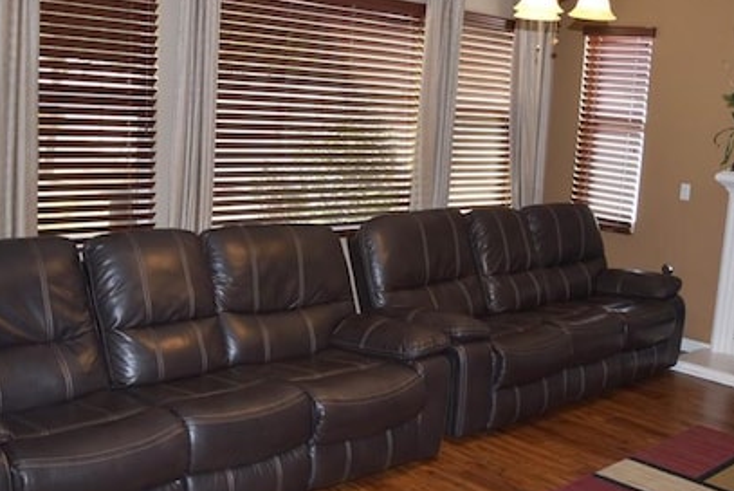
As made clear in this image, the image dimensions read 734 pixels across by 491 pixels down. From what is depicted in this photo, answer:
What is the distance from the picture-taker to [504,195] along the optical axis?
287 inches

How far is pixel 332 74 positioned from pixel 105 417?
10.2ft

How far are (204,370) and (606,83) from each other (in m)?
4.34

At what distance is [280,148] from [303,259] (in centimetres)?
133

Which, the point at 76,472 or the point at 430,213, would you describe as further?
the point at 430,213

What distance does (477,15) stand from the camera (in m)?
6.80

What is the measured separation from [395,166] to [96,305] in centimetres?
288

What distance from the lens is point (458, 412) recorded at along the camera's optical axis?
4602mm

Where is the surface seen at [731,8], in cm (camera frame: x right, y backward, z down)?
(253, -624, -165)

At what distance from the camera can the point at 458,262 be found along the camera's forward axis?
5.36 meters

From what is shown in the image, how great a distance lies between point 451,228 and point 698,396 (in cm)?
195

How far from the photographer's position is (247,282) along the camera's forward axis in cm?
431

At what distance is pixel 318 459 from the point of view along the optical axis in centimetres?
389

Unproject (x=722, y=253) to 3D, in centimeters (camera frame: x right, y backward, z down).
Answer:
(253, -640, 6)

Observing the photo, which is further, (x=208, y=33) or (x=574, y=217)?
(x=574, y=217)

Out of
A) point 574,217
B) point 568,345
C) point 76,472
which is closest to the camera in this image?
point 76,472

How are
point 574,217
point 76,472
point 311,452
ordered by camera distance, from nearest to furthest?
1. point 76,472
2. point 311,452
3. point 574,217

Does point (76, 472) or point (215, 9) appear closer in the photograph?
point (76, 472)

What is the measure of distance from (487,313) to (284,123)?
66.7 inches

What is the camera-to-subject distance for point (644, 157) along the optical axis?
6851 mm

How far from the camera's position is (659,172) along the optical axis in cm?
677

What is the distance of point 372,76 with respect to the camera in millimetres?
6128

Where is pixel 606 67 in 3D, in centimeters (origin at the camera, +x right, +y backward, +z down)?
(186, -705, -138)
